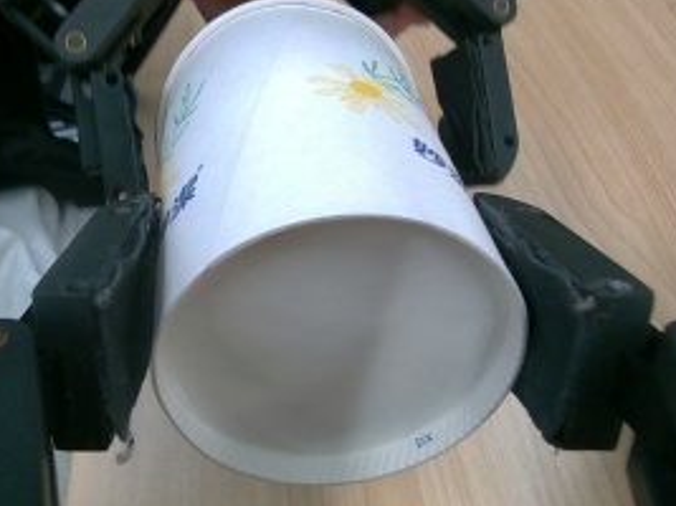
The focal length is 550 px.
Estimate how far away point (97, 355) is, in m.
0.067
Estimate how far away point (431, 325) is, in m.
0.074
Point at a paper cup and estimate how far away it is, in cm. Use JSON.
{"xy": [340, 342], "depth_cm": 7.5}
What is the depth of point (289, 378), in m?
0.077
